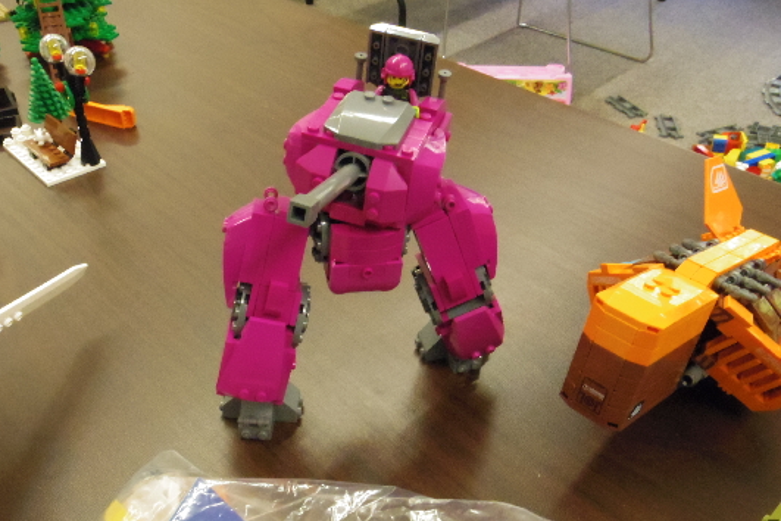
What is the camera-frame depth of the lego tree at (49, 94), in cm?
63.2
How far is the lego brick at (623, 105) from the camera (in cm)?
234.1
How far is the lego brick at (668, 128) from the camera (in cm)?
224.5
